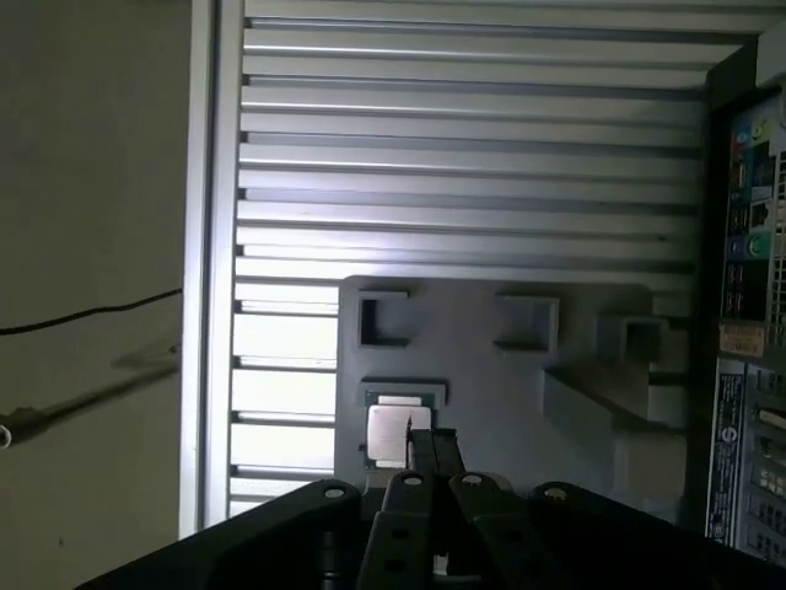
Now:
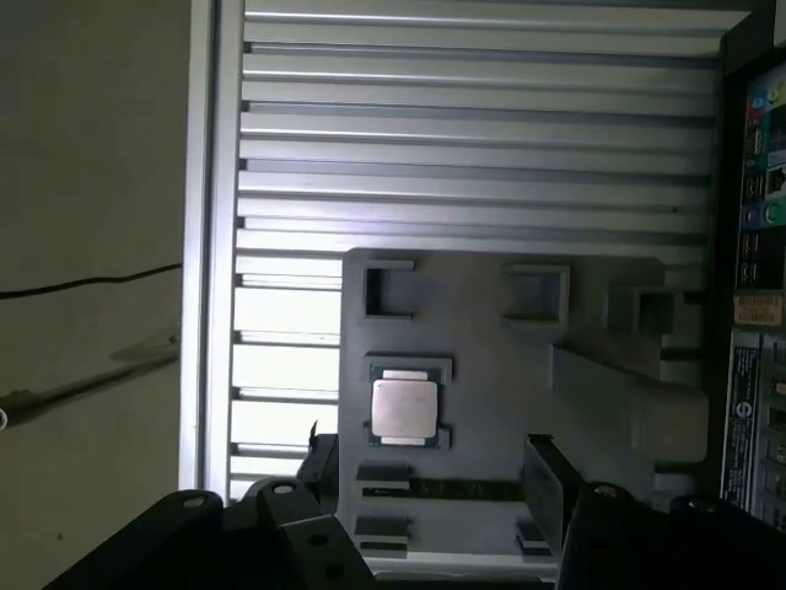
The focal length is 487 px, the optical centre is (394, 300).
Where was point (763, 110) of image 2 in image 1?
[747, 145]
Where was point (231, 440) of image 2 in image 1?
[231, 462]
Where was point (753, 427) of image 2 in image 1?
[738, 452]
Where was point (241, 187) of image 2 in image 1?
[240, 216]
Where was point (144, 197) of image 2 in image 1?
[143, 204]
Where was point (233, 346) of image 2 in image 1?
[233, 370]
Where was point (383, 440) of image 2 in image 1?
[378, 464]
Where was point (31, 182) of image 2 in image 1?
[30, 189]
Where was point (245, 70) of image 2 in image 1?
[243, 102]
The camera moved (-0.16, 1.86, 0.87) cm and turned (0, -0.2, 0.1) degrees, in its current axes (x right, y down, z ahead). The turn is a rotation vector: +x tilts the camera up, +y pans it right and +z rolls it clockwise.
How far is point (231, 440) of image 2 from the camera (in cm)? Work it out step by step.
Match in image 1: (231, 462)
Lens distortion: small
With the camera's turn undone = (231, 462) rotated by (0, 0.2, -0.1) degrees = (233, 462)
Parallax in y = 462 − 440 = 22 px
Pixels from centre = 462 − 300 = 162 px
Depth = (focal length × move down − pixels from centre × move ahead) / parallax = (487 × 1.86 − 162 × 0.87) / 22 = (905.82 − 140.94) / 22 = 764.88 / 22 = 34.8 cm
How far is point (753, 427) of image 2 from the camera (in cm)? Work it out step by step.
Match in image 1: (738, 452)
Lens distortion: small
With the camera's turn undone = (738, 452) rotated by (0, 0.2, -0.1) degrees = (741, 452)
Parallax in y = 452 − 427 = 25 px
Pixels from centre = 452 − 300 = 152 px
Depth = (focal length × move down − pixels from centre × move ahead) / parallax = (487 × 1.86 − 152 × 0.87) / 25 = (905.82 − 132.24) / 25 = 773.58 / 25 = 30.9 cm
